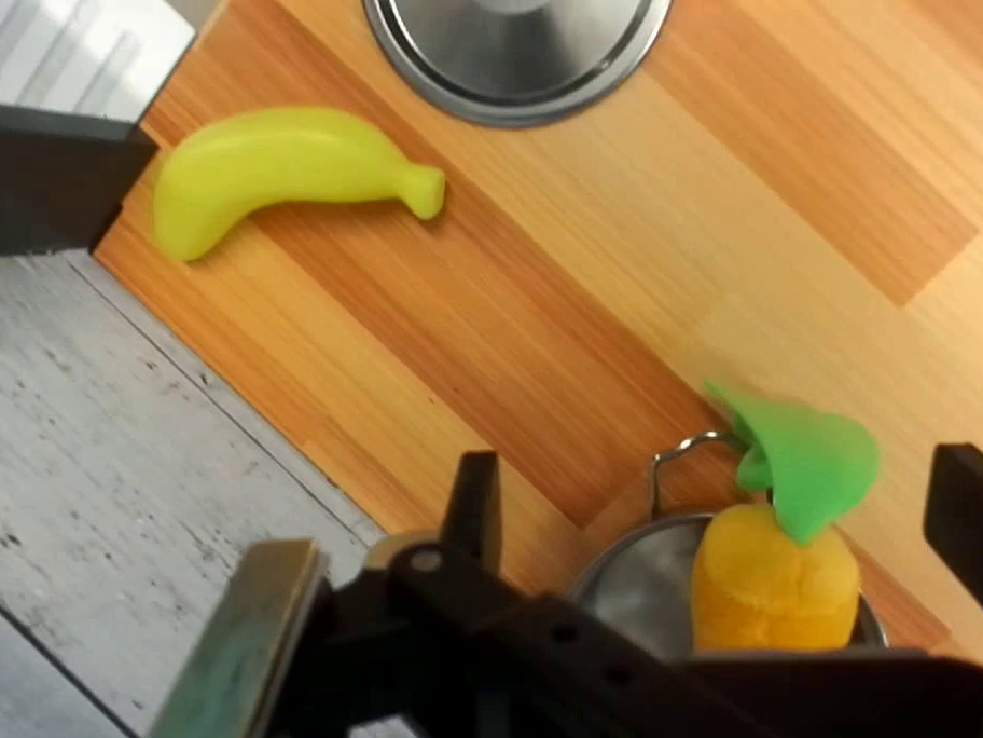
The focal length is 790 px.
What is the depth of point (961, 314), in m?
0.239
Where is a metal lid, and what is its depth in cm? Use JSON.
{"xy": [509, 60], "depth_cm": 24.5}
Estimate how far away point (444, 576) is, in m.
0.108
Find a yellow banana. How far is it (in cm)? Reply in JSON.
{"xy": [278, 154], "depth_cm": 24.0}
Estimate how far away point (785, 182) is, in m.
0.241
